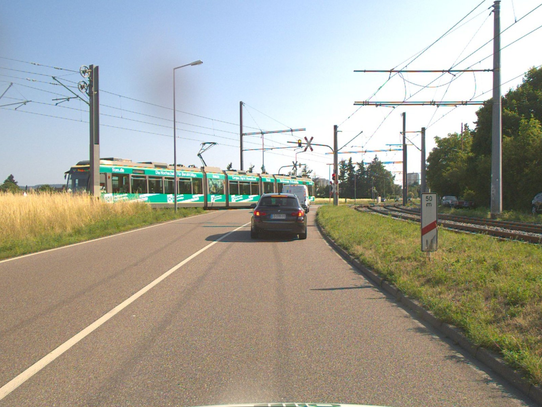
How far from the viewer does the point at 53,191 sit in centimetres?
2530

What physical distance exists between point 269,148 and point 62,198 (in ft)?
119

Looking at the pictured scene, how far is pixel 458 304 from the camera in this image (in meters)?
6.41

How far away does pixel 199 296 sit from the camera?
318 inches

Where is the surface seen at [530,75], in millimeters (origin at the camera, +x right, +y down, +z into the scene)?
(25439, -11970, 53720)

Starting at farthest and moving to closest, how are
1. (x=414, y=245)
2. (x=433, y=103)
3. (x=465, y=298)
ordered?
(x=433, y=103) → (x=414, y=245) → (x=465, y=298)

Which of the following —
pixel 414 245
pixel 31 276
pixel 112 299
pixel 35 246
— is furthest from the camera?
pixel 35 246

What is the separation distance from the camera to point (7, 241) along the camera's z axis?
1526 centimetres

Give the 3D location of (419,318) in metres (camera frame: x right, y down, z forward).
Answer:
(1.81, 1.34, 6.68)

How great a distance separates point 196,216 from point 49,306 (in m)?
23.9

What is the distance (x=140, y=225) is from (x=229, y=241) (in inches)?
281

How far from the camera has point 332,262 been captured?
12169 millimetres

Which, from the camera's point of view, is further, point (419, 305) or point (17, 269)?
point (17, 269)

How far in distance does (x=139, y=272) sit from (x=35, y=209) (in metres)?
10.3

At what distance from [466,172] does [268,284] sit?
48696 mm

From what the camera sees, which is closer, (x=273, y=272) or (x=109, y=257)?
(x=273, y=272)

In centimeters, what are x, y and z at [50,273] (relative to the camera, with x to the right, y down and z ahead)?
(-407, 123, 1008)

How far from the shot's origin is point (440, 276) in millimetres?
8809

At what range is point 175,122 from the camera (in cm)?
3218

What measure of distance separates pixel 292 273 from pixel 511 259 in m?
4.00

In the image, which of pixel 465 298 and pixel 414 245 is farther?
pixel 414 245

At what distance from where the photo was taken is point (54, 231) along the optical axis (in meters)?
18.3

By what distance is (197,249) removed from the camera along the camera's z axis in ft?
47.4
